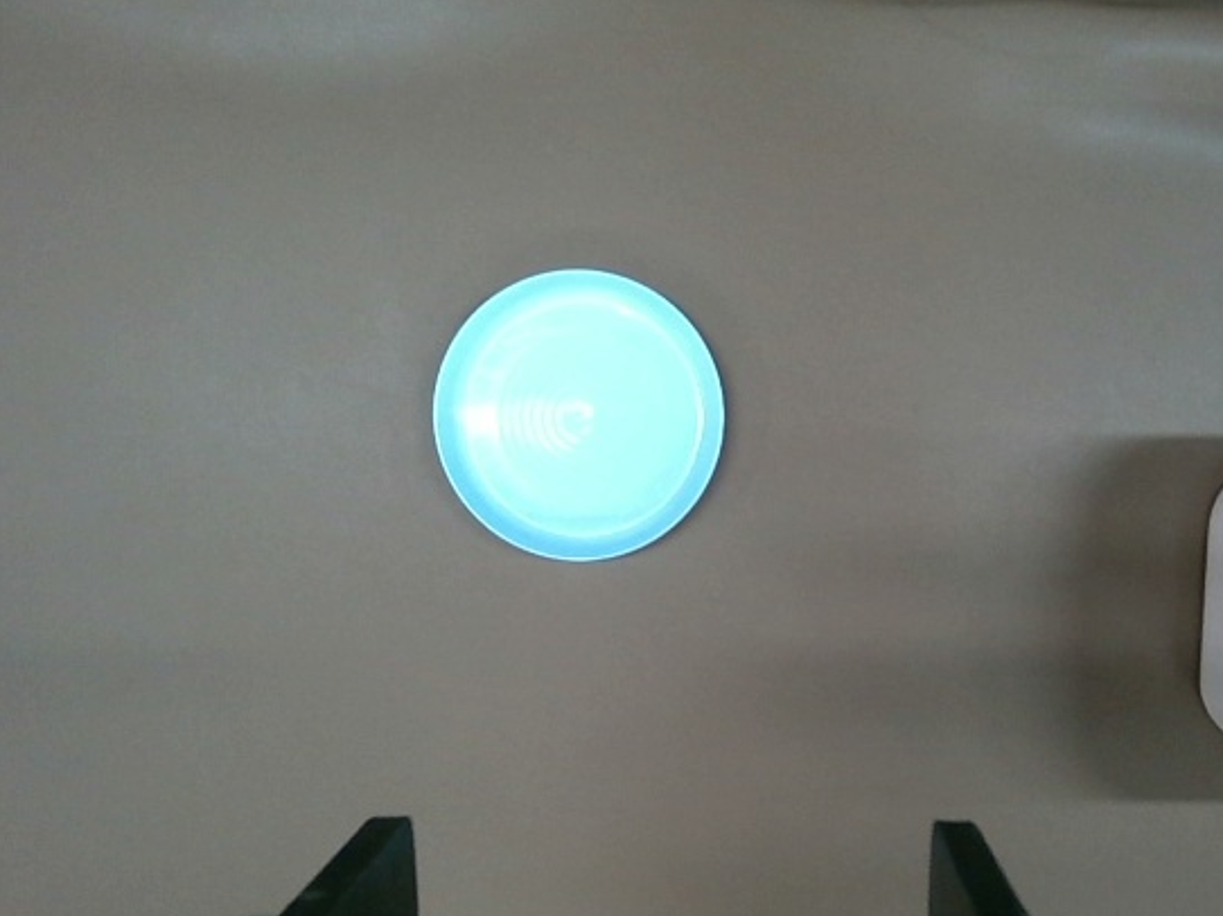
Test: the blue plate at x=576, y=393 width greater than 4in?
yes
